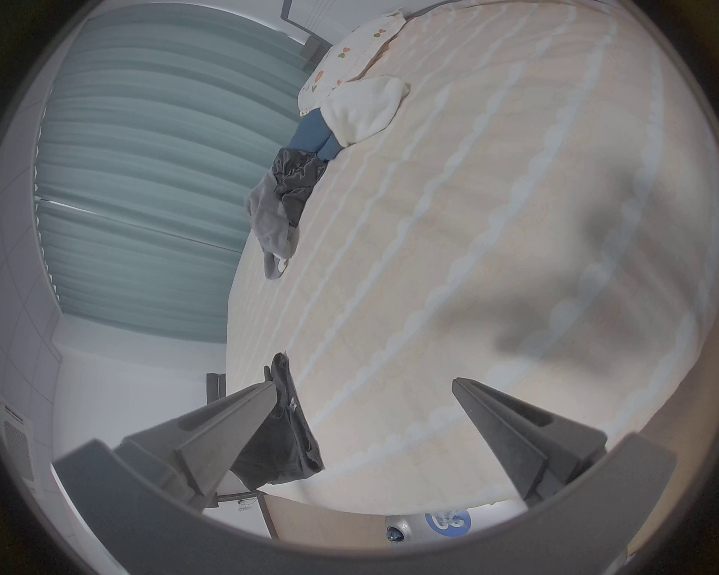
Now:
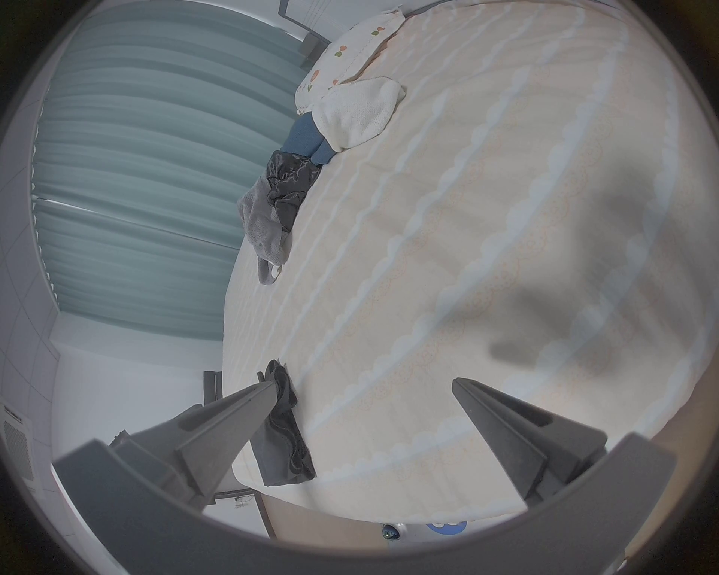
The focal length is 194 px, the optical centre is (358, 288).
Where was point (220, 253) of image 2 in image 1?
[221, 255]
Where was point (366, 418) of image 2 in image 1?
[379, 400]
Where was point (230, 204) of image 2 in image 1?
[232, 206]
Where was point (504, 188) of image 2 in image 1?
[506, 167]
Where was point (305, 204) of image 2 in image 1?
[312, 198]
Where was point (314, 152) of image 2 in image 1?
[321, 147]
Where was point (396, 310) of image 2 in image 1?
[408, 287]
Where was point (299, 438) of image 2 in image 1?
[306, 431]
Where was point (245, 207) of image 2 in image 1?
[252, 203]
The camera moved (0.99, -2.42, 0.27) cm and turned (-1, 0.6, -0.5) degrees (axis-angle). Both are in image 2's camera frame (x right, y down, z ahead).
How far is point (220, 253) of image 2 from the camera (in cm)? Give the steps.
Same point in image 1: (221, 255)
Lens distortion: too large to triangulate
Estimated depth ≈ 155.9 cm
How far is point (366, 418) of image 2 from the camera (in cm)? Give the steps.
Same point in image 1: (379, 400)
Lens distortion: too large to triangulate
Estimated depth ≈ 17.6 cm
